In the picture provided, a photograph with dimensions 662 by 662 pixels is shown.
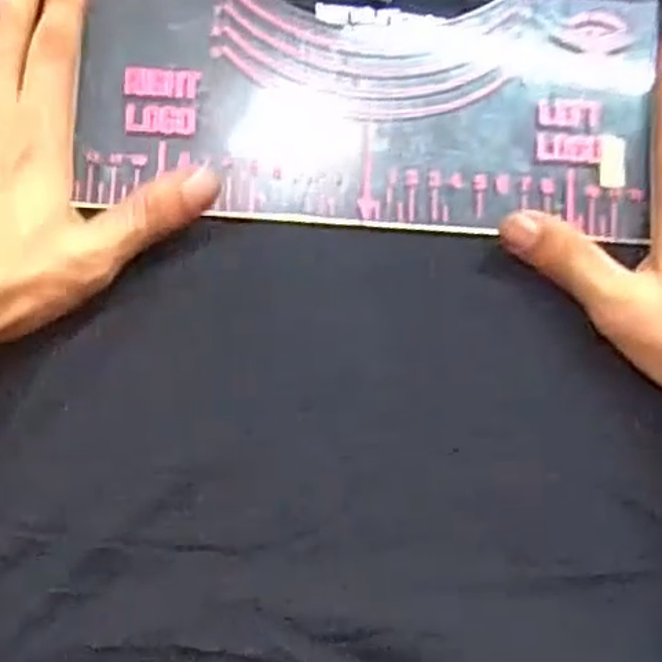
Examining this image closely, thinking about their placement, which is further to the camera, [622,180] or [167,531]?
[622,180]

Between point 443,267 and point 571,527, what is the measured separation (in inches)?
4.87

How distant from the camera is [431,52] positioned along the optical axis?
383 mm

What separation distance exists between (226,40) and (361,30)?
6.2 cm

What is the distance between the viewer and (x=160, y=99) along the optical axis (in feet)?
1.16

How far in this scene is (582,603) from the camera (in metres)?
0.33

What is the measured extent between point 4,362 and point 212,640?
14.4 centimetres

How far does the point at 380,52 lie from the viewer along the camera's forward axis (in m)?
0.38

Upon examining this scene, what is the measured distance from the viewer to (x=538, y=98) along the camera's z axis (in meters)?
0.39

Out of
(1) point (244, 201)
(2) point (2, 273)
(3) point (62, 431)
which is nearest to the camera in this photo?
(2) point (2, 273)

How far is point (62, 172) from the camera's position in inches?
12.54

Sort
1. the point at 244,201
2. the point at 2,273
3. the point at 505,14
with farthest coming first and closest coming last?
the point at 505,14, the point at 244,201, the point at 2,273

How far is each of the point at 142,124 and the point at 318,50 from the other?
0.285 ft

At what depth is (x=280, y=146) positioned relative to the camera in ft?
1.18

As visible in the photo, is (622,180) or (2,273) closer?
(2,273)

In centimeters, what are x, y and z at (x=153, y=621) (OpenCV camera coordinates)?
(-7.2, 11.8, 30.6)

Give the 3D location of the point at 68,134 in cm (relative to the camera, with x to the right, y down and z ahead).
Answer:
(-10.7, -8.0, 32.4)

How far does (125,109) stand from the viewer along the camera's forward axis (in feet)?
1.15

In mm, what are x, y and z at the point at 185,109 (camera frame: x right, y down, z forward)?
(-65, -96, 354)

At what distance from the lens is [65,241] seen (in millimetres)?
306

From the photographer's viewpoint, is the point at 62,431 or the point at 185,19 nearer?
the point at 62,431

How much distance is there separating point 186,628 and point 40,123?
212mm

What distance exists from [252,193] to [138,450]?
0.400 ft
